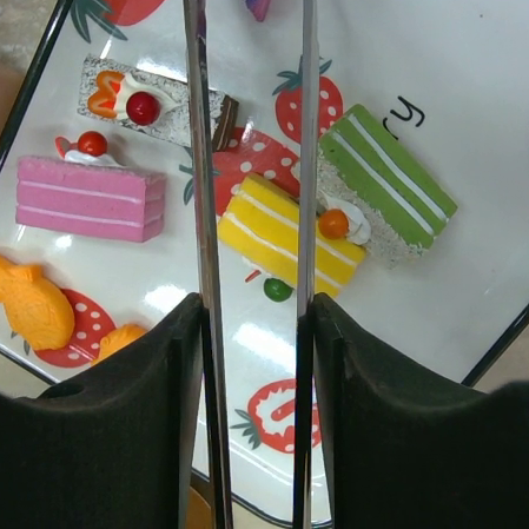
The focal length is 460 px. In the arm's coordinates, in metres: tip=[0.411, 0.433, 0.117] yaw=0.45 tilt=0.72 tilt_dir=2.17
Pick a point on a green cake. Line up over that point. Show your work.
Green cake: pixel (367, 170)
Where the gripper would land: (277, 261)
Offset right in the picture ≈ 0.038 m
Offset up in the picture ≈ 0.042 m
Picture right, in the arm's axes = (cos(yaw), sin(yaw)) = (cos(0.45), sin(0.45)) = (0.900, 0.435)
Picture up, in the arm's axes = (-sin(yaw), cos(yaw)) = (-0.435, 0.900)
Move = offset right × picture right + offset up × picture up = 0.038 × (0.900, 0.435) + 0.042 × (-0.435, 0.900) = (0.016, 0.054) m
New position = tip + move = (0.411, 0.433) + (0.016, 0.054) = (0.427, 0.487) m
Distance to move = √(0.016² + 0.054²) = 0.056 m
Lined up to begin with (within 0.02 m)? 0.056 ≥ 0.02, so no
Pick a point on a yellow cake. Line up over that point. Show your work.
Yellow cake: pixel (259, 219)
Where the gripper would land: (277, 261)
Offset right in the picture ≈ -0.008 m
Offset up in the picture ≈ 0.020 m
Picture right, in the arm's axes = (cos(yaw), sin(yaw)) = (cos(0.45), sin(0.45)) = (0.900, 0.435)
Picture up, in the arm's axes = (-sin(yaw), cos(yaw)) = (-0.435, 0.900)
Move = offset right × picture right + offset up × picture up = -0.008 × (0.900, 0.435) + 0.020 × (-0.435, 0.900) = (-0.016, 0.015) m
New position = tip + move = (0.411, 0.433) + (-0.016, 0.015) = (0.395, 0.448) m
Distance to move = √((-0.016)² + 0.015²) = 0.022 m
Lined up to begin with (within 0.02 m)? 0.022 ≥ 0.02, so no
